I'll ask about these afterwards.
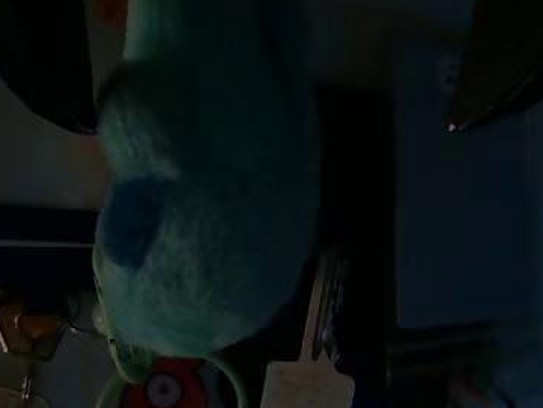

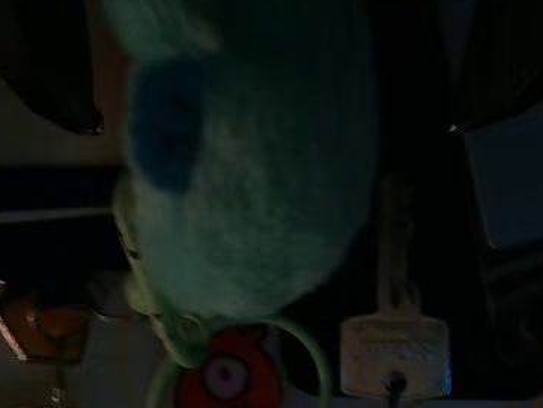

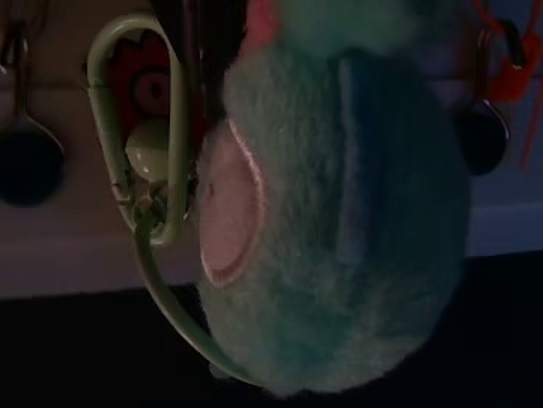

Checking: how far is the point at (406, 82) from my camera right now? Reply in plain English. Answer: The camera's distance to the point at (406, 82) comes out to 0.063 m.
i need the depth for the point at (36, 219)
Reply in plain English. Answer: Relative to the camera, the point at (36, 219) sits at a depth of 0.140 m.
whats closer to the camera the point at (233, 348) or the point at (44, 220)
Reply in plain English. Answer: From the camera's viewpoint, the closer of the point at (233, 348) and the point at (44, 220) is the point at (233, 348).
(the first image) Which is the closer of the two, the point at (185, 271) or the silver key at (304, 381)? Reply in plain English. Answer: Depth-wise, of the point at (185, 271) and the silver key at (304, 381), the nearer is the point at (185, 271).
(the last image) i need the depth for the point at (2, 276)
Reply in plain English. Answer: The z-distance from the camera to the point at (2, 276) is 0.141 m.
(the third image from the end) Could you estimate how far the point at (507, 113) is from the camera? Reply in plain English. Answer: The camera's distance to the point at (507, 113) comes out to 0.106 m.
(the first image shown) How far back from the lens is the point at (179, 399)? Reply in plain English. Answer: Along the camera's viewing axis, the point at (179, 399) is 0.159 m out.
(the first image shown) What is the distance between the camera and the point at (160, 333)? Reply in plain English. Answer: The range from the camera to the point at (160, 333) is 0.106 m.
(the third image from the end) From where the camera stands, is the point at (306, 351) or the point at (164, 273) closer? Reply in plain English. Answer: Comparing how far the point at (306, 351) and the point at (164, 273) are from the camera, the nearer is the point at (164, 273).
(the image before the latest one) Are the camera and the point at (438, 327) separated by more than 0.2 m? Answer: no
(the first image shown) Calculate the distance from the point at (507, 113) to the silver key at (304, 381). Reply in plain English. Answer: A string stretched from the point at (507, 113) to the silver key at (304, 381) would measure 0.092 m.
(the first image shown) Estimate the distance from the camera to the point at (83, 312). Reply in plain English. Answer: The picture puts the point at (83, 312) at a depth of 0.150 m.
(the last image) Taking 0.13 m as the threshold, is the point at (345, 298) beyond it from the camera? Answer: no
